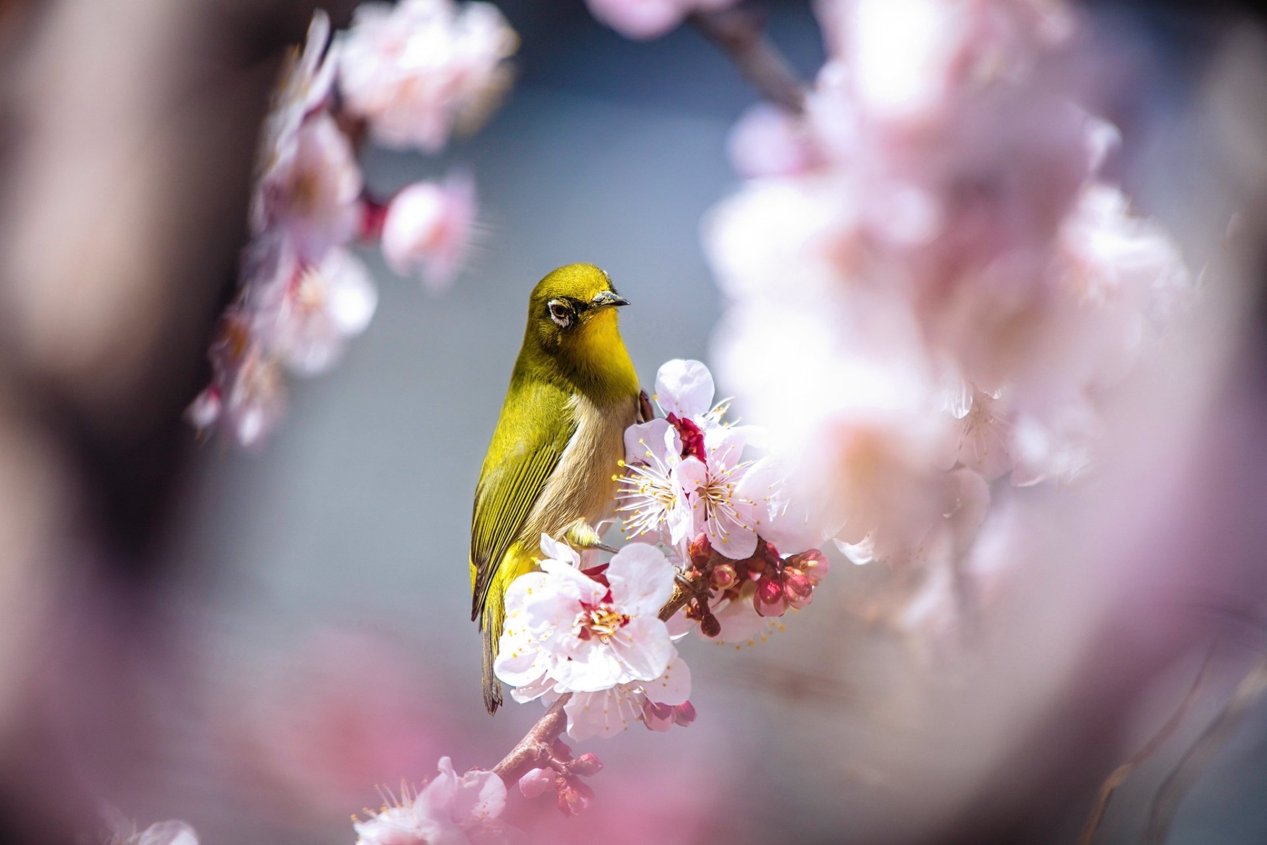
The point at (x=76, y=32) or the point at (x=1104, y=511), which one's closer? point at (x=1104, y=511)
Roughly how far is the yellow-green bird at (x=550, y=442) from the point at (x=76, y=32) in the actual scene? Use inches. Number only. 6.1
Depth reading at the yellow-green bird at (x=550, y=442)? Use inches. Number only. 11.1
What's the camera depth reading for the blossom cluster at (x=643, y=577)? Use inches. Number only. 10.4
Estimate the distance that separates the blossom cluster at (x=643, y=577) and the point at (x=270, y=647). Use inches. Number only. 3.2
